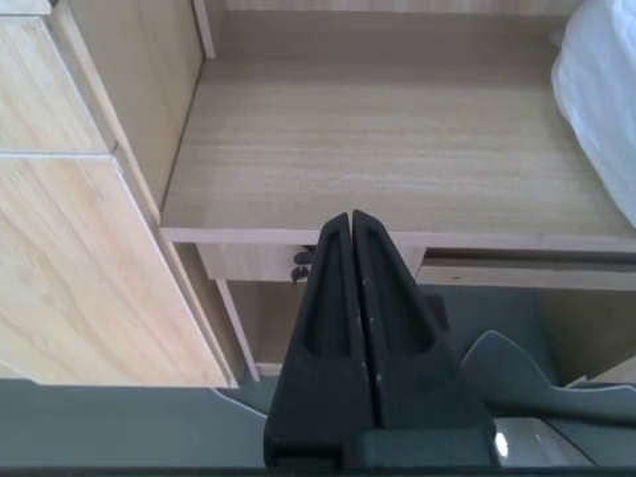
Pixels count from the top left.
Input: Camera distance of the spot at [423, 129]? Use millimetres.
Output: 600
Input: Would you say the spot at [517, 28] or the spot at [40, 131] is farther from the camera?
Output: spot at [517, 28]
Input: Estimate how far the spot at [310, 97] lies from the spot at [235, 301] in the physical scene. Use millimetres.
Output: 359
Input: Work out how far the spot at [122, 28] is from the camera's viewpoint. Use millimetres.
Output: 402
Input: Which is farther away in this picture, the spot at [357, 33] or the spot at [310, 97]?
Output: spot at [357, 33]
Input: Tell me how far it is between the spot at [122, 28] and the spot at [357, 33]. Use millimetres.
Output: 437
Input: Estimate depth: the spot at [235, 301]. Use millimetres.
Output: 747
